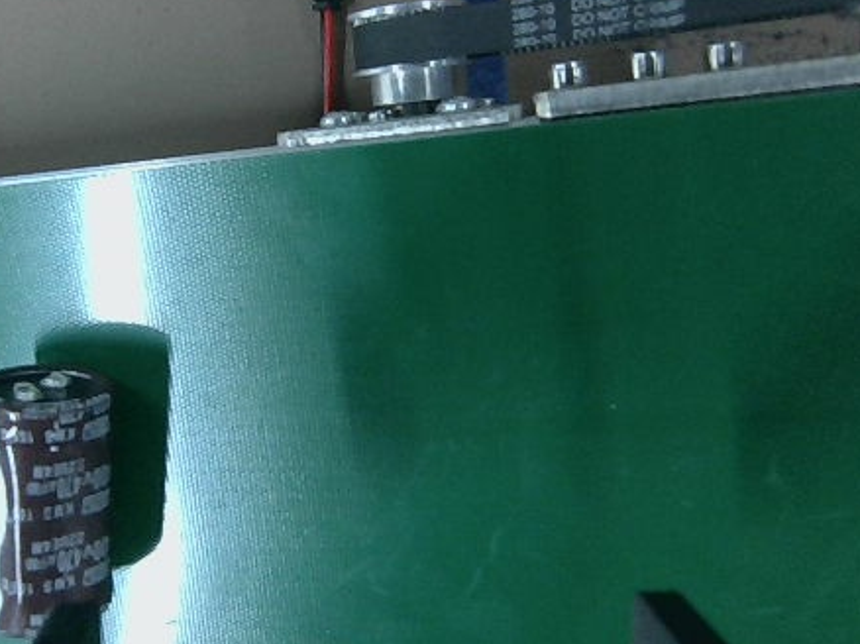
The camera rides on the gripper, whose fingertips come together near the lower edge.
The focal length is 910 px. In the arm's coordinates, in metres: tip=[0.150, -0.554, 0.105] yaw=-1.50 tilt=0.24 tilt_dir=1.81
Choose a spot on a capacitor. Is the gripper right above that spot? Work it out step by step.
Capacitor: pixel (38, 442)
Where the gripper would land: (391, 533)
Error right in the image ≈ -0.071 m
Error up in the image ≈ 0.022 m
Image right, in the arm's axes = (cos(yaw), sin(yaw)) = (cos(-1.50), sin(-1.50)) = (0.071, -0.997)
Image up, in the arm's axes = (-sin(yaw), cos(yaw)) = (0.997, 0.071)
Move = error right × image right + error up × image up = -0.071 × (0.071, -0.997) + 0.022 × (0.997, 0.071) = (0.017, 0.072) m
Target = tip + move = (0.150, -0.554) + (0.017, 0.072) = (0.167, -0.482) m
Distance to move = √(0.017² + 0.072²) = 0.074 m
Lined up (within 0.02 m)? 0.074 ≥ 0.02, so no
